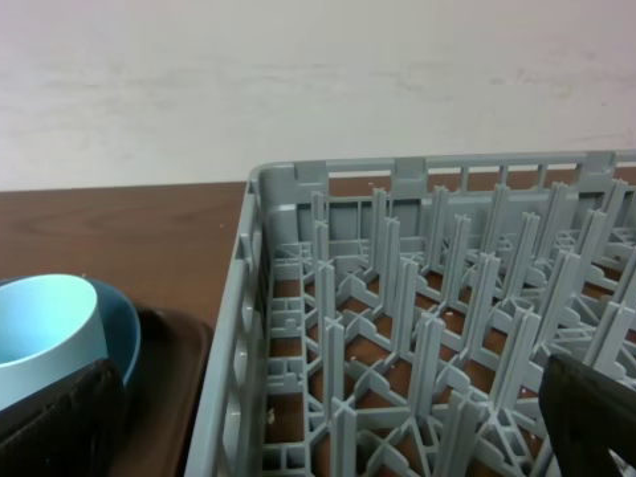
Operator: distance from camera to the point at 555,97? In centimeters, please.
Robot: 58.0
Operator: Guess how far the point at 524,146 is from the lens. In centimeters, please.
Robot: 61.5
Operator: Estimate depth: the point at 455,452. In centimeters, please.
Robot: 23.6
Operator: Distance from camera to the point at 444,292 minus distance to the point at 619,323: what is it? In centimeters, please.
Robot: 12.3
Operator: Please report how much more distance separates the camera from the point at 118,285 than from the point at 236,327. In centimeters, please.
Robot: 19.2
